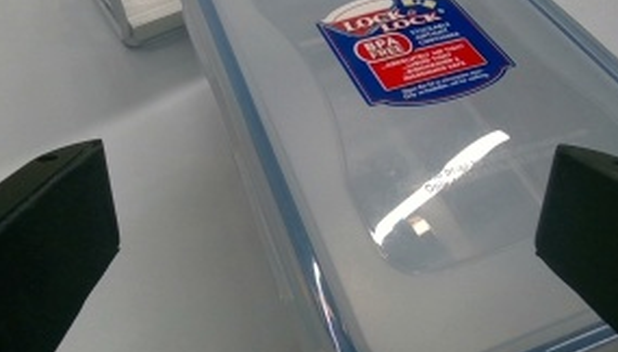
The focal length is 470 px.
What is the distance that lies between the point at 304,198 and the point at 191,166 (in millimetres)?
102

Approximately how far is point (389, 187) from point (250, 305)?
78 mm

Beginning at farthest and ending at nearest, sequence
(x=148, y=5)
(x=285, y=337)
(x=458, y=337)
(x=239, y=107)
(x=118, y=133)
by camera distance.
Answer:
(x=148, y=5), (x=118, y=133), (x=285, y=337), (x=239, y=107), (x=458, y=337)

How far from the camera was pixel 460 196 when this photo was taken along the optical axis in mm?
126

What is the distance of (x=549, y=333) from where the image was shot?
0.355 ft

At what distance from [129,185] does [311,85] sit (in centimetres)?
10.4

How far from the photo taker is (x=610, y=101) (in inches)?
5.79

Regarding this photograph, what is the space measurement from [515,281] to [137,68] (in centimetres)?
21.3

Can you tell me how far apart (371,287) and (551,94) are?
8.7 cm

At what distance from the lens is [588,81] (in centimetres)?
15.1

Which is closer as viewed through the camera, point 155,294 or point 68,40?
point 155,294

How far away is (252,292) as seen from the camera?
17.7 centimetres

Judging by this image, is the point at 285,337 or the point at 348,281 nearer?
the point at 348,281

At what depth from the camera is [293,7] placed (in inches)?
6.53

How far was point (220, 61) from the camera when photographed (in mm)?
152

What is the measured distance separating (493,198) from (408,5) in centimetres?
8.0

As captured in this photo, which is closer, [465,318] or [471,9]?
[465,318]

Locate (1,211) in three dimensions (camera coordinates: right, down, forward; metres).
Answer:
(-0.044, 0.005, 0.066)

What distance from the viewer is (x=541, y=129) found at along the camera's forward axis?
0.14 m

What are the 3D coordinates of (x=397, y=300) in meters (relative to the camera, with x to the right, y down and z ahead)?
(0.021, 0.029, 0.110)

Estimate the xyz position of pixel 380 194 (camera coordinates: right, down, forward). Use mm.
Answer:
(19, 5, 125)

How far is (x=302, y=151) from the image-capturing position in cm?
13.1

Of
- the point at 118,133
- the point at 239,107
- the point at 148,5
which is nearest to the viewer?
the point at 239,107
